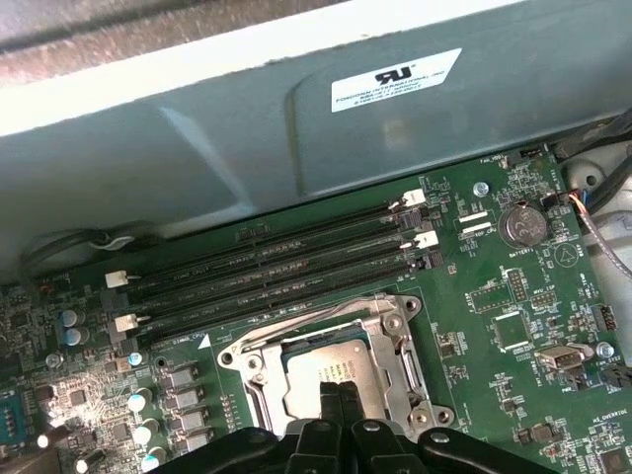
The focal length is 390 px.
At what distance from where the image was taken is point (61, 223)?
0.140 meters

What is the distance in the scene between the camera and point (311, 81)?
0.083 meters

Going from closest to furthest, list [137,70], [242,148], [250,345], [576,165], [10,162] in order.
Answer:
[137,70]
[10,162]
[242,148]
[250,345]
[576,165]

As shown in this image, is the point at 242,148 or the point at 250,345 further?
the point at 250,345

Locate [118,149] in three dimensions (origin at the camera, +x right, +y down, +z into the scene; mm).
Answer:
(-49, -23, 96)

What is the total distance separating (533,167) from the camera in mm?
204

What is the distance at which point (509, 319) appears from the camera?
19.5 cm

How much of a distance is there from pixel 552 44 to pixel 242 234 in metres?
0.147

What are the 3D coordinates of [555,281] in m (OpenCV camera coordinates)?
(0.122, 0.020, 0.198)

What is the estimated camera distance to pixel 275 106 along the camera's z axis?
0.089 m

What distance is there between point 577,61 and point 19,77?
0.446 ft

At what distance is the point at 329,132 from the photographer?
116 mm

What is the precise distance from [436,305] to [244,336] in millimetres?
97

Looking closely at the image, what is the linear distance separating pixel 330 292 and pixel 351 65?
0.128 meters

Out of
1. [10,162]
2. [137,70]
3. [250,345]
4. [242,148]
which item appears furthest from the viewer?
[250,345]

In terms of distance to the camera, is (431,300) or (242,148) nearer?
(242,148)

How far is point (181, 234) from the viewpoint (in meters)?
0.198

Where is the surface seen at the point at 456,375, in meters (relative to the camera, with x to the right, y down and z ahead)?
(0.069, 0.066, 0.192)

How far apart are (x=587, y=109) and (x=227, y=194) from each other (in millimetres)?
164

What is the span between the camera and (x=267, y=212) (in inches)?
7.87

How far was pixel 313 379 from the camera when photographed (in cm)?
18.3

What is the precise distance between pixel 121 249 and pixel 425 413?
0.543ft

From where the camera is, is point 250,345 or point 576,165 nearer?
point 250,345
